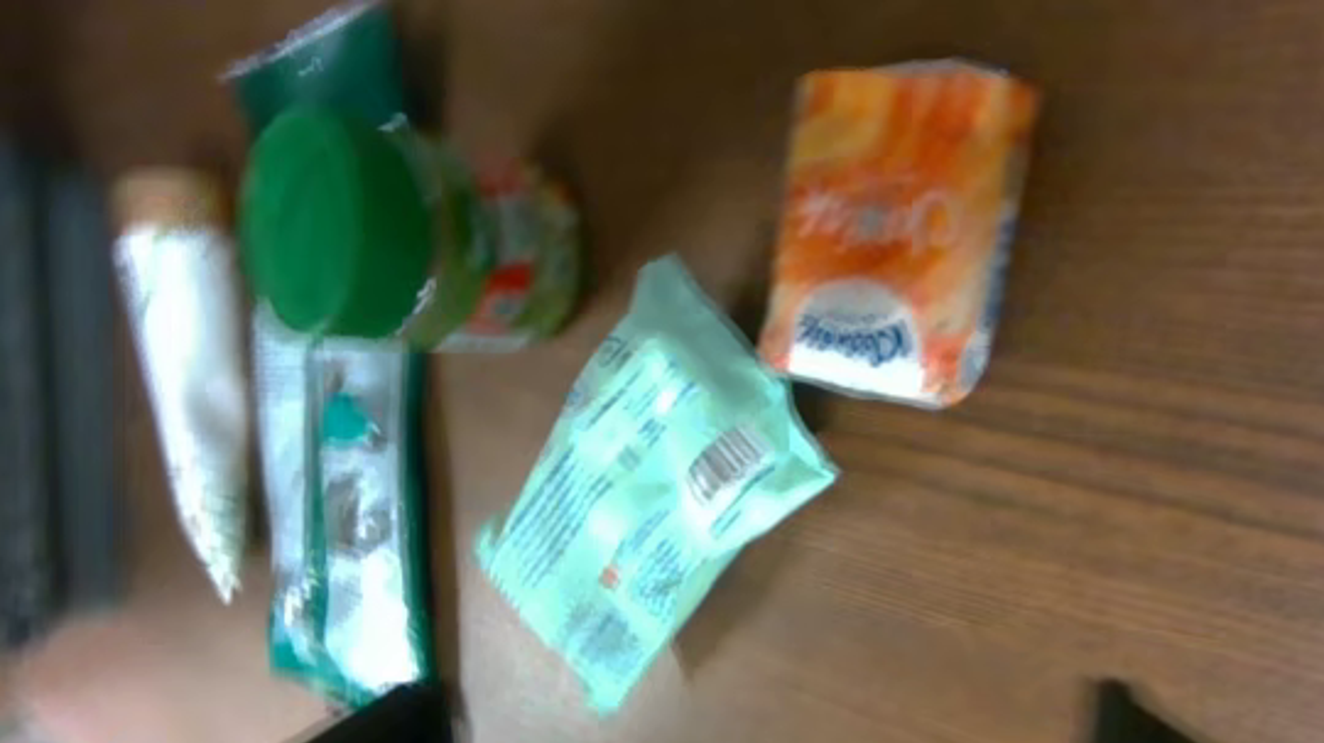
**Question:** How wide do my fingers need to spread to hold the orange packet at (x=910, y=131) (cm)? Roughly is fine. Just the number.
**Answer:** 5

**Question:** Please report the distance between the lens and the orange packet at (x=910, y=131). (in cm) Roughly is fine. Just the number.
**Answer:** 18

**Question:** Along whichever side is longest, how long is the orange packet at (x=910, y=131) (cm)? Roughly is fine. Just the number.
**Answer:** 8

